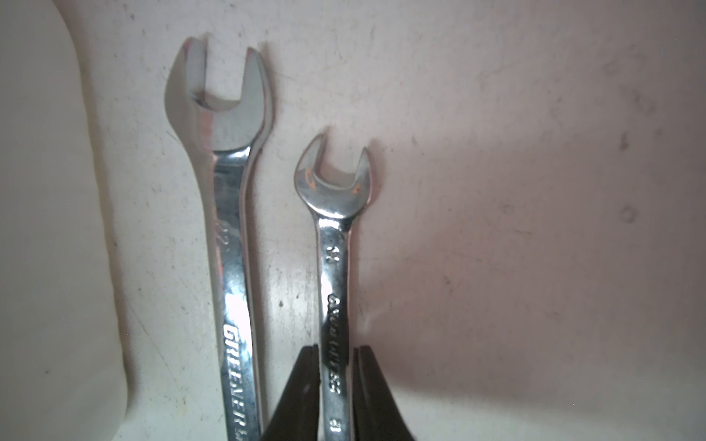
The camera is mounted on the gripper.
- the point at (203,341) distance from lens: 11.8 centimetres
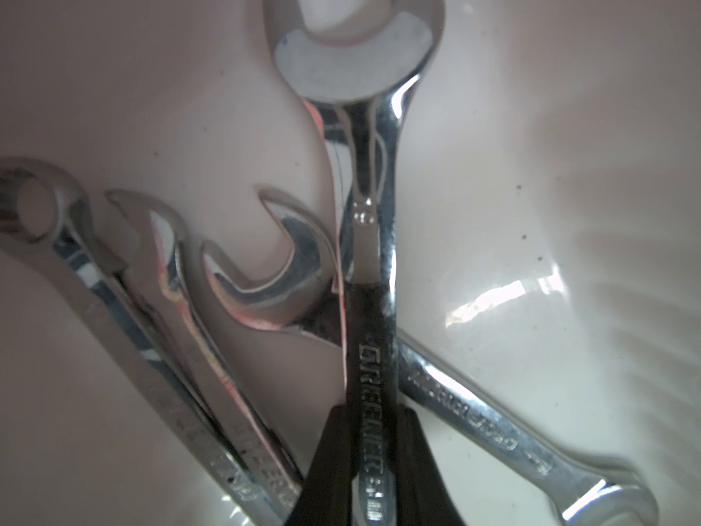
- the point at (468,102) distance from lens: 6.9 centimetres
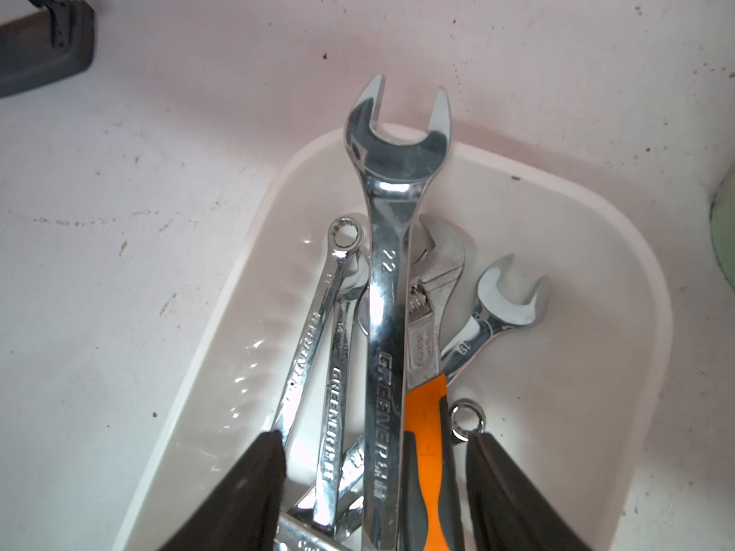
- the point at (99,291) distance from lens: 22.8 centimetres
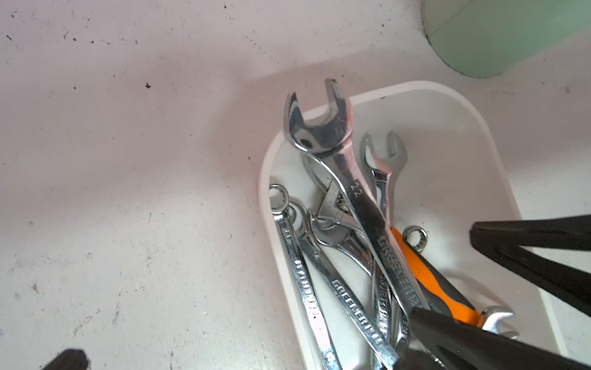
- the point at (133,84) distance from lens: 23.9 centimetres
